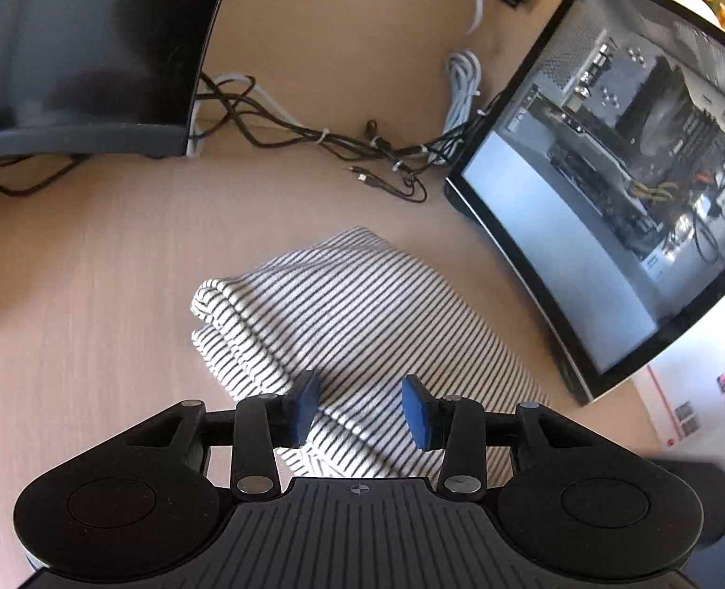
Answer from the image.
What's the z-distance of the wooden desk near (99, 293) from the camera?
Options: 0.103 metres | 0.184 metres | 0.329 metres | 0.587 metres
0.184 metres

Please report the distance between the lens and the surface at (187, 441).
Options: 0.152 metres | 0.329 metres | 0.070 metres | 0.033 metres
0.070 metres

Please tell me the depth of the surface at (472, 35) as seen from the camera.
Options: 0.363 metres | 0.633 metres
0.363 metres

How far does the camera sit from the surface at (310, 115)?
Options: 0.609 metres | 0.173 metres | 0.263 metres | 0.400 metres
0.400 metres

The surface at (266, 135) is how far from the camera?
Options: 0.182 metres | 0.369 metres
0.369 metres

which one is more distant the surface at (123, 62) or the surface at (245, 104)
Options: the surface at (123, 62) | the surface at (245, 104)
the surface at (245, 104)

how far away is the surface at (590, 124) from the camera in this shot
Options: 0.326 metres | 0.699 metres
0.326 metres

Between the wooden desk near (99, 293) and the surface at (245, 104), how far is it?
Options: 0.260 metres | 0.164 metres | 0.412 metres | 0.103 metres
0.260 metres

